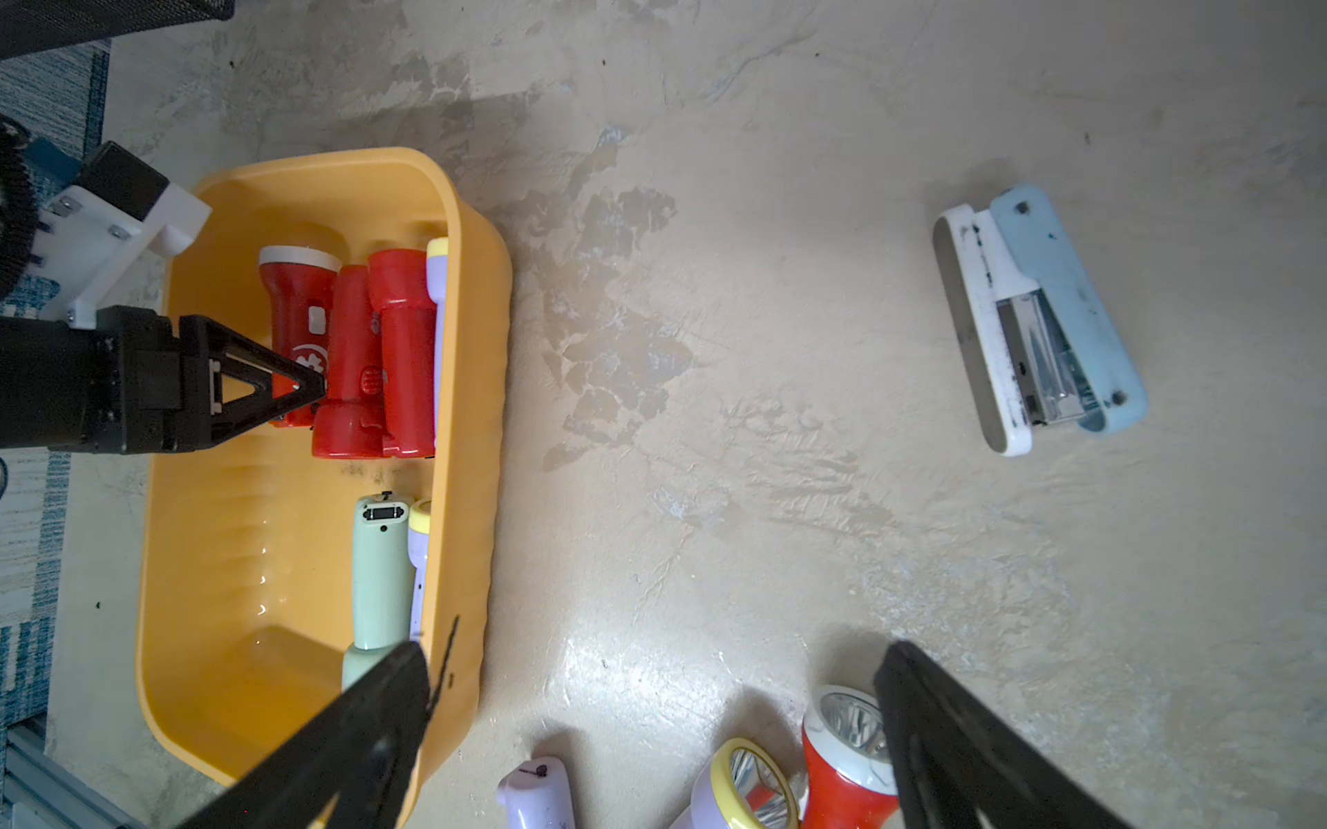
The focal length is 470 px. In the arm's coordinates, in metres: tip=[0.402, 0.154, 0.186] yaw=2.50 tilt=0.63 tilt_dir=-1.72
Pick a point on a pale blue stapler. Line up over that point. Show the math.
Pale blue stapler: at (1038, 317)
Where the gripper would land: (759, 536)
Error right in the image ≈ 0.120 m
Error up in the image ≈ 0.097 m
Image right, in the arm's axes = (cos(yaw), sin(yaw)) = (cos(2.50), sin(2.50)) = (-0.801, 0.598)
Image up, in the arm's axes = (-sin(yaw), cos(yaw)) = (-0.598, -0.801)
Move = error right × image right + error up × image up = 0.120 × (-0.801, 0.598) + 0.097 × (-0.598, -0.801) = (-0.154, -0.006) m
New position = tip + move = (0.402, 0.154) + (-0.154, -0.006) = (0.248, 0.148) m
Length of the move = √((-0.154)² + (-0.006)²) = 0.154 m
Lined up to begin with (within 0.02 m)? 0.154 ≥ 0.02, so no
